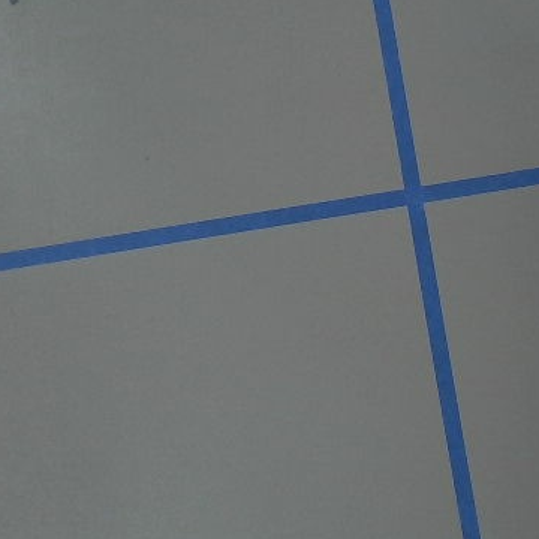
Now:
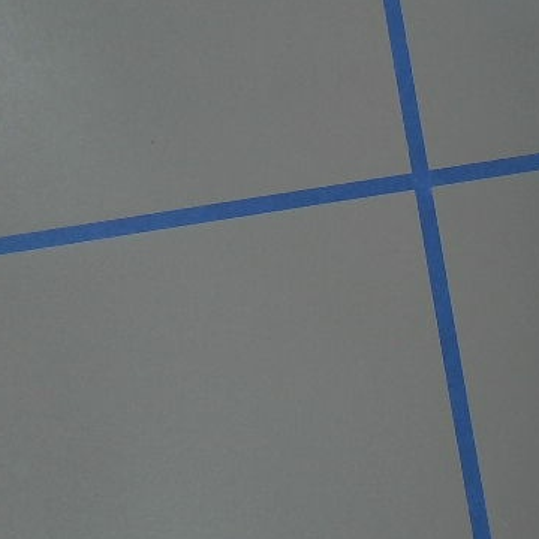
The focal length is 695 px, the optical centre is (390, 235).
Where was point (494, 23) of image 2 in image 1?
[486, 39]
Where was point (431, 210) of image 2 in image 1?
[424, 225]
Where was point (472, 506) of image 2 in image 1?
[463, 518]
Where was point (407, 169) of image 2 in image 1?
[400, 186]
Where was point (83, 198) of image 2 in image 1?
[78, 214]
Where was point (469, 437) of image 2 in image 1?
[461, 450]
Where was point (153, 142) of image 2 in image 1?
[148, 159]
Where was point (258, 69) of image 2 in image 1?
[251, 86]
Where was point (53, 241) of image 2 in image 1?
[49, 257]
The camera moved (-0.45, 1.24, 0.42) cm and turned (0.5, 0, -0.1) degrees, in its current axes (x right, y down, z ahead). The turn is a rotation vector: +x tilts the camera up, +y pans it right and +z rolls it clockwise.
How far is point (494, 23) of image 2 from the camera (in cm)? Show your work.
Same point in image 1: (486, 39)
Lens distortion: small
With the camera's turn undone = (486, 39) rotated by (-0.5, 0, 0.1) degrees = (486, 46)
Parallax in y = 46 - 23 = 23 px
Pixels from centre = 46 - 235 = -189 px
Depth = (focal length * move down - pixels from centre * move ahead) / parallax = (695 * 1.24 - (-189) * 0.42) / 23 = (861.8 - (-79.38)) / 23 = 941.18 / 23 = 40.9 cm
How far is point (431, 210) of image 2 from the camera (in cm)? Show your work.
Same point in image 1: (424, 225)
Lens distortion: small
With the camera's turn undone = (424, 225) rotated by (-0.5, 0, 0.1) degrees = (424, 231)
Parallax in y = 231 - 210 = 21 px
Pixels from centre = 231 - 235 = -4 px
Depth = (focal length * move down - pixels from centre * move ahead) / parallax = (695 * 1.24 - (-4) * 0.42) / 21 = (861.8 - (-1.68)) / 21 = 863.48 / 21 = 41.1 cm
